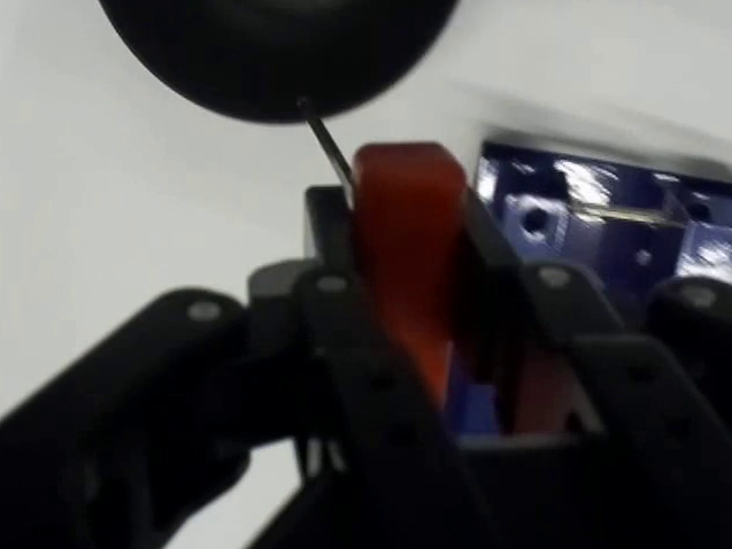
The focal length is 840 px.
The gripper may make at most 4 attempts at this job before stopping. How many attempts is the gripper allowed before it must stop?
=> 4 attempts
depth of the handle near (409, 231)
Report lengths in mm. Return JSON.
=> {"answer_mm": 151}
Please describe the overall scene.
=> A black robotic gripper reaches in from the bottom of the view over a white surface, with a red object between its jaws. A round black item is at the top and a shiny blue object is on the right. Parts of the picture are blurred.
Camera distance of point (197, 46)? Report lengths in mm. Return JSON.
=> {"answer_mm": 419}
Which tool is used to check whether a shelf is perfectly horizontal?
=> A spirit level
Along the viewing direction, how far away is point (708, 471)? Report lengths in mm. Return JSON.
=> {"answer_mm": 84}
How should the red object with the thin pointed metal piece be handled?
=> Hold it firmly by the red part and keep the thin metal end from poking or scraping anything.
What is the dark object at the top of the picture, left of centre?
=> It is a round black object that looks like a bowl or dish, partly cut off by the edge of the picture.
